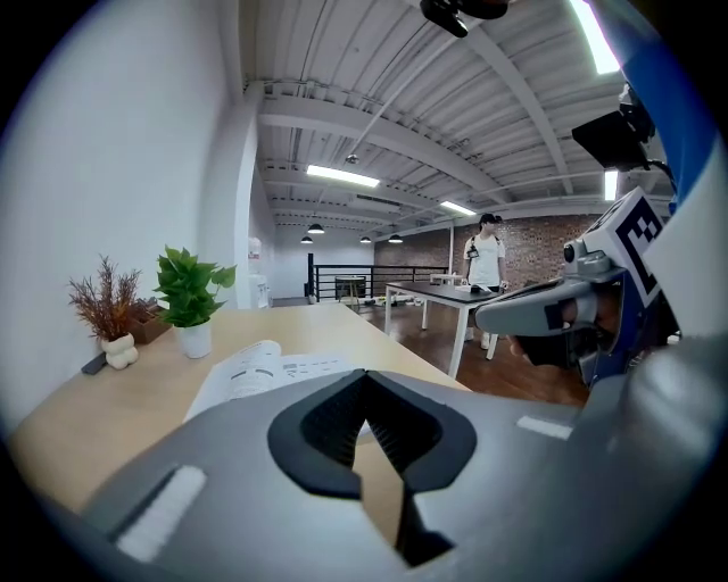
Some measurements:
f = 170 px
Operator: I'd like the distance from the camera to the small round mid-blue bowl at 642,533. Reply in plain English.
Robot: No small round mid-blue bowl in view, so I can't say.
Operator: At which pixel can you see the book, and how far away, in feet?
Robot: 269,370, 0.9 feet
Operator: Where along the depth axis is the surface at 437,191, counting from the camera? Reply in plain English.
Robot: The distance between the lens and the surface at 437,191 is 12.9 feet.
